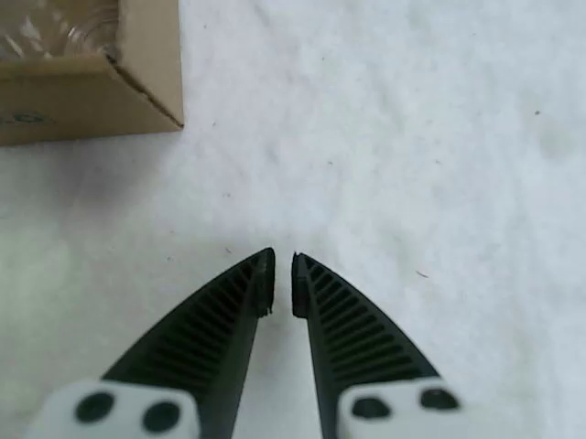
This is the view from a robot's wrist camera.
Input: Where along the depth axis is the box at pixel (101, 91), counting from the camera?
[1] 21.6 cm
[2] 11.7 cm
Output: 2
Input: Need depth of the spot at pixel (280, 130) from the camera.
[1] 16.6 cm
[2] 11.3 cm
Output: 1
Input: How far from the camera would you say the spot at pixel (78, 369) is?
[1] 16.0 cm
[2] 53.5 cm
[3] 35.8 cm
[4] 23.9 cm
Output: 1
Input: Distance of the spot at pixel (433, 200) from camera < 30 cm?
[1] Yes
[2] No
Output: 1
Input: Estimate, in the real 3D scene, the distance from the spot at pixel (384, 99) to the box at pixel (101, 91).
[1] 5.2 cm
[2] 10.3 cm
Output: 2
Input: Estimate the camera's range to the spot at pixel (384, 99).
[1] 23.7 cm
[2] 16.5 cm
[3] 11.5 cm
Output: 2
